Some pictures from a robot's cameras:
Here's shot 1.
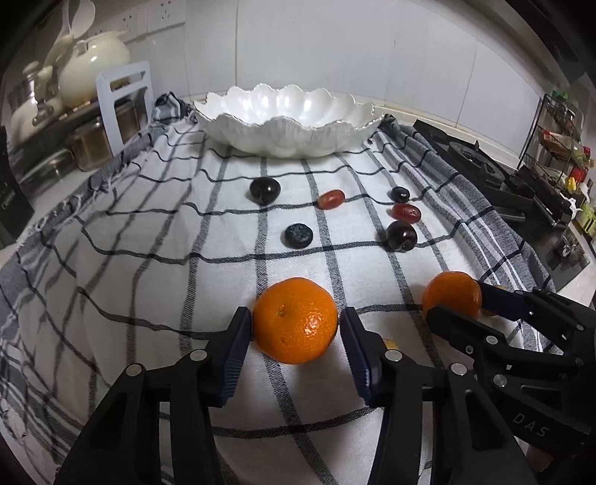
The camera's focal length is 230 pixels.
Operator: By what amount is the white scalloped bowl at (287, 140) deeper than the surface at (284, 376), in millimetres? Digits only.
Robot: 107
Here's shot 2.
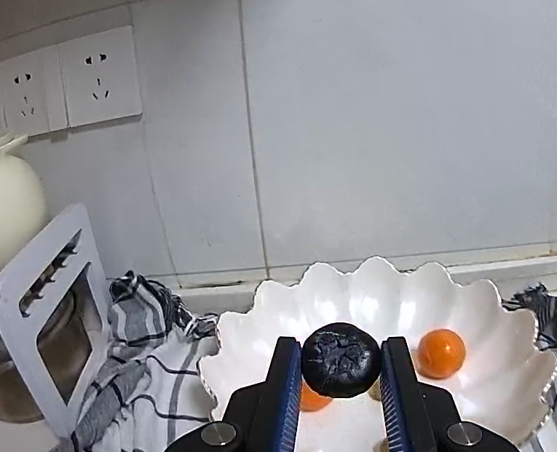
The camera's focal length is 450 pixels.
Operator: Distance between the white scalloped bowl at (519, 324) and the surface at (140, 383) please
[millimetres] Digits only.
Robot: 354
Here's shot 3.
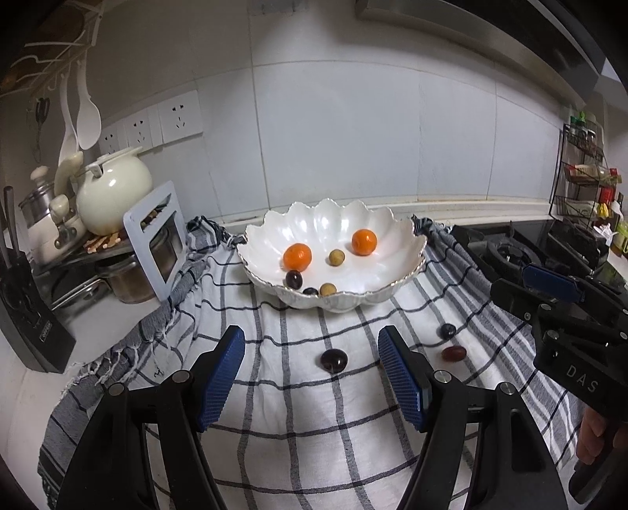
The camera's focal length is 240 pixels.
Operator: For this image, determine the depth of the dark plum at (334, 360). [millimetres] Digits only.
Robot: 238
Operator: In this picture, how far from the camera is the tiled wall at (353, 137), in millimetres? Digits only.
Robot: 424
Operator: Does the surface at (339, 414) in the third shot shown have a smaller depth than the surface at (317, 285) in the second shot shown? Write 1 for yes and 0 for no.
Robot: 1
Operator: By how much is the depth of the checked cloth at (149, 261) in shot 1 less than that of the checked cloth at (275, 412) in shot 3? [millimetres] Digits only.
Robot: 46
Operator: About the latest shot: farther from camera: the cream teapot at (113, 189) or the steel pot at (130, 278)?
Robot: steel pot
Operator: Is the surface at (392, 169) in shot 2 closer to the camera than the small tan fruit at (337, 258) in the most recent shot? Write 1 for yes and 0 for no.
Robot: 0
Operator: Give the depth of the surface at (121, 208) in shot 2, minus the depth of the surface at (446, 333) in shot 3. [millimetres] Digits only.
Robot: 211
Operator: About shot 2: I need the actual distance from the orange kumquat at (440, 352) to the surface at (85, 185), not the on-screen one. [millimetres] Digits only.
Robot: 396
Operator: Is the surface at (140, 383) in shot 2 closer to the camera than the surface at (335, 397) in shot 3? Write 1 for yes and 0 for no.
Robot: 0
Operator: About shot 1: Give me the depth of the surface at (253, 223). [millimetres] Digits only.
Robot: 197
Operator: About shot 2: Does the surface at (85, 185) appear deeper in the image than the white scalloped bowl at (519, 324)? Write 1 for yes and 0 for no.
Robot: 1
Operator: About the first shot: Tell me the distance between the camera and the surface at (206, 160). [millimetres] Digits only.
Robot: 257
